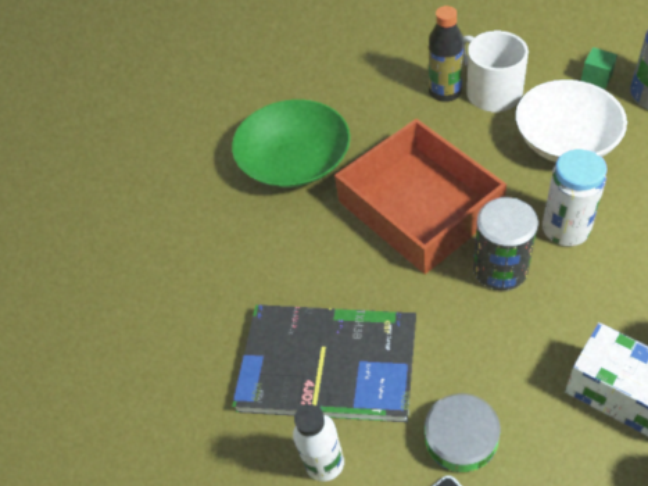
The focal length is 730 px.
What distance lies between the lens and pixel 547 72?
118.1cm

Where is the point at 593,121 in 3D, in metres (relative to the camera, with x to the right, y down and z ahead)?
(0.411, -0.187, 1.090)

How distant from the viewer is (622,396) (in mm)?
778

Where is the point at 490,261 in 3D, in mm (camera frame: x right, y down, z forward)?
(207, 23, 899)

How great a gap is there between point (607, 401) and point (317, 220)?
0.467 meters

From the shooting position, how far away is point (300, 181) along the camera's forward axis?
3.583 feet

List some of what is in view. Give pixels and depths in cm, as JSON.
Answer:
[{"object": "bowl", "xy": [292, 142], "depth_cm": 114.4}, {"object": "mug", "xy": [496, 82], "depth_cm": 109.5}]

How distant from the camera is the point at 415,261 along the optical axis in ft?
3.200

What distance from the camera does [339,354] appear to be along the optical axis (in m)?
0.901

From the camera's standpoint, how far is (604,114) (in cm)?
107.8

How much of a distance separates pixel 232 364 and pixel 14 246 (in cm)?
38.0

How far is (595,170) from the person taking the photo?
88.1 cm

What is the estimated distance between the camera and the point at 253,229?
3.465 feet
